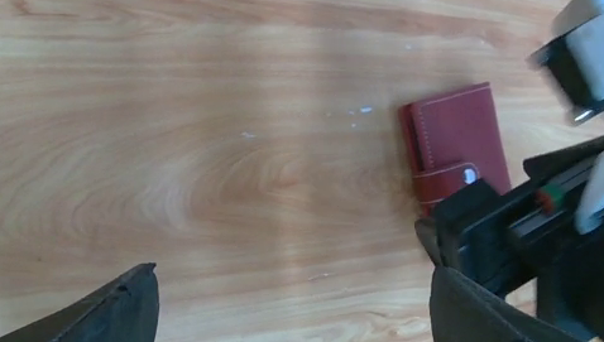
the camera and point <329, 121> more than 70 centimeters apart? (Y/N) N
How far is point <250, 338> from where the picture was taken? approximately 28.1 centimeters
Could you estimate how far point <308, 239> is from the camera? approximately 30.3 centimeters
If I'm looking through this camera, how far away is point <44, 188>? approximately 23.4 centimeters
